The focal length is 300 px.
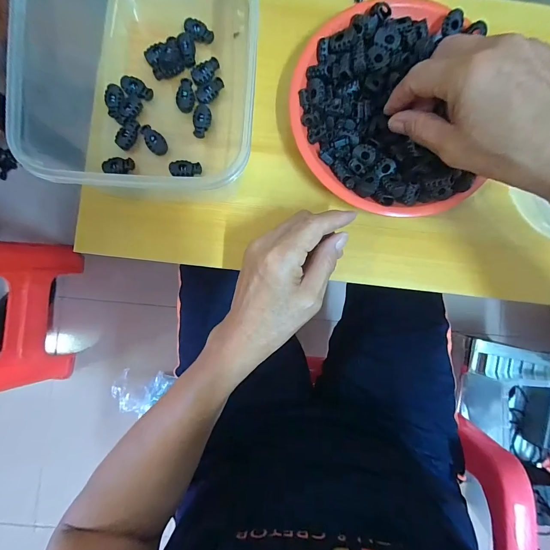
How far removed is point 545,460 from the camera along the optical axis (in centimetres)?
58.7

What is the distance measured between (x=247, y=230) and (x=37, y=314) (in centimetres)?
65.7

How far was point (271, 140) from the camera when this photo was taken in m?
0.295

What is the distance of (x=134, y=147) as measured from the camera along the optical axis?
0.935 ft

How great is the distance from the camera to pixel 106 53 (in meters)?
0.292

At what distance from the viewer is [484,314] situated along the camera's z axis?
828mm

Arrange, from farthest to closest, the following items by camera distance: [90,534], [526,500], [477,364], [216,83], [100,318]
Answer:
1. [100,318]
2. [477,364]
3. [526,500]
4. [216,83]
5. [90,534]

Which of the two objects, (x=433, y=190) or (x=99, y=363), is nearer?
(x=433, y=190)

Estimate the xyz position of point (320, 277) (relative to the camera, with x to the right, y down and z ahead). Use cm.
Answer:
(3.6, 0.2, 23.7)

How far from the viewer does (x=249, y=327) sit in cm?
23.2

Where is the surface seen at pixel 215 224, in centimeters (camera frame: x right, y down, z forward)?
(-5.8, -5.0, 29.4)

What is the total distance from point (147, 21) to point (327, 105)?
0.192 metres

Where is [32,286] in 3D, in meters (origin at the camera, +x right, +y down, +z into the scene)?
(-0.534, 0.026, 0.662)

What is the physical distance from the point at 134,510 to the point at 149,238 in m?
0.234

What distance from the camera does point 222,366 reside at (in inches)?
9.42

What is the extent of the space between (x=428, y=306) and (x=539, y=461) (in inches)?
17.91

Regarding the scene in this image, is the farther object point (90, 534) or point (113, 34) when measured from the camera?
point (113, 34)

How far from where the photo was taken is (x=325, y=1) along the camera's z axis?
0.304 m

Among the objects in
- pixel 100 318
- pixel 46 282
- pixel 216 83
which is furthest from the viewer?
pixel 100 318

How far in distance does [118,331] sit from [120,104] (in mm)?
695

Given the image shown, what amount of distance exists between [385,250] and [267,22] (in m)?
0.259

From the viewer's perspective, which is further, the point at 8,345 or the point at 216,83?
the point at 8,345

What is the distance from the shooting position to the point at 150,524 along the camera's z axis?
9.53 inches
